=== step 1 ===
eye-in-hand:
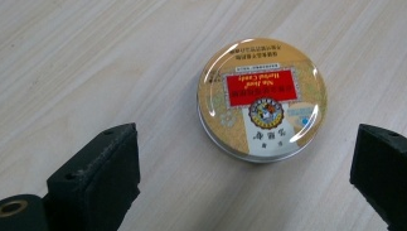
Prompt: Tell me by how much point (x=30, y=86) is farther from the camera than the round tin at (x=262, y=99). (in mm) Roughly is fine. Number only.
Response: 35

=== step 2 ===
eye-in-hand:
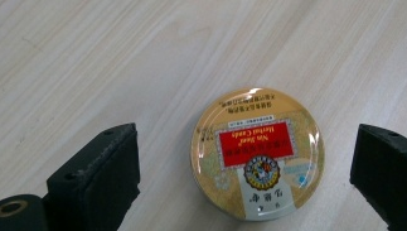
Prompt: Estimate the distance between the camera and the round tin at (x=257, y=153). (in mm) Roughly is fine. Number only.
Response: 140

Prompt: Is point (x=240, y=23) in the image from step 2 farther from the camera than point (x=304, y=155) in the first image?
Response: Yes.

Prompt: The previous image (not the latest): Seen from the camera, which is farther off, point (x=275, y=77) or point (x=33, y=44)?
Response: point (x=33, y=44)

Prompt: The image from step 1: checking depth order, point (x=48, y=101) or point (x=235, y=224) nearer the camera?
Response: point (x=235, y=224)

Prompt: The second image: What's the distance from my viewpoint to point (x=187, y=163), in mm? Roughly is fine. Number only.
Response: 164

